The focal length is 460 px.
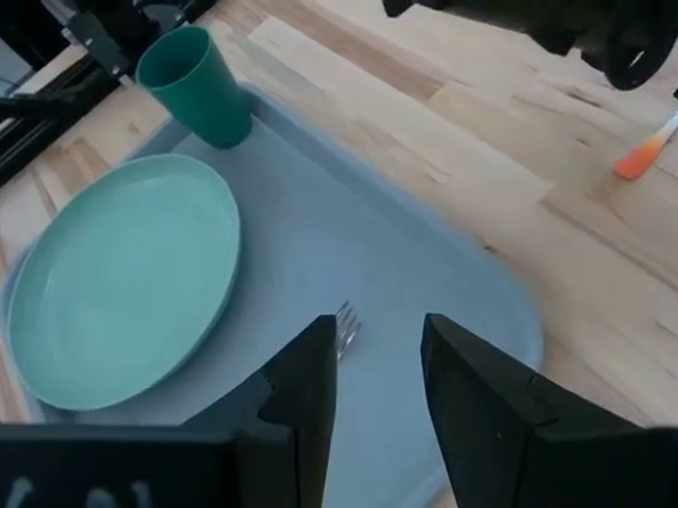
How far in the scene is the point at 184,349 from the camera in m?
0.386

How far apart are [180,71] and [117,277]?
0.215 m

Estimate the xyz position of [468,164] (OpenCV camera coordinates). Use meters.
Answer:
(0.110, -0.076, 0.390)

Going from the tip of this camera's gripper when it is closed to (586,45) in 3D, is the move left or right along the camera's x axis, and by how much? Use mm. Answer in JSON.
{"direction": "right", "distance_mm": 108}

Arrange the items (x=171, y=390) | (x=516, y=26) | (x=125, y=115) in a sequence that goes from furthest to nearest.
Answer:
(x=125, y=115), (x=171, y=390), (x=516, y=26)

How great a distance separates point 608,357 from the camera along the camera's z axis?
294mm

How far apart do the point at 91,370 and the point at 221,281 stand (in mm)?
145

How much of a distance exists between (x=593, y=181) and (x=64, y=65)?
28.65 inches

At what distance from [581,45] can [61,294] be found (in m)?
0.493

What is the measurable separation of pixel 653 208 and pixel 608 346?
110 mm

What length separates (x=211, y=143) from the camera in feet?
1.588

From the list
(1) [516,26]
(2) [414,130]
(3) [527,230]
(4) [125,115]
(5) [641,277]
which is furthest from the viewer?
(4) [125,115]

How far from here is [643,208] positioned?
0.328m

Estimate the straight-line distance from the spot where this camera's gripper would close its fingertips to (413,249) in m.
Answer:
0.265

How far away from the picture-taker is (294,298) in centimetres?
38.3

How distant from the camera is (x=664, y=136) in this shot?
345 millimetres

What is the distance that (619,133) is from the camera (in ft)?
1.179

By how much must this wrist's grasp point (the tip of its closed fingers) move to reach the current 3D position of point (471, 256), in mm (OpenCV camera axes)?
(85, -18, 222)

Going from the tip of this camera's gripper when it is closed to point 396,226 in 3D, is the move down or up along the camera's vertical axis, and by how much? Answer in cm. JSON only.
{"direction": "up", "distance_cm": 4.2}

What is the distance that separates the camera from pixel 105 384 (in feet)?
1.295

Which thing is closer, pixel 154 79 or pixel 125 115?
pixel 154 79

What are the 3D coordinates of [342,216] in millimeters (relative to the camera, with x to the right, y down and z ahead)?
(3, -33, 404)

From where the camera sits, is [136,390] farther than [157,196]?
No

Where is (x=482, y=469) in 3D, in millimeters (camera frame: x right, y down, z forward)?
(23, 34, 72)

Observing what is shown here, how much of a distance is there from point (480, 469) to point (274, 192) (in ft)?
1.282

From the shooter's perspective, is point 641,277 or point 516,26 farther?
point 641,277

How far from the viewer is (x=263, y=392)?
0.067 metres
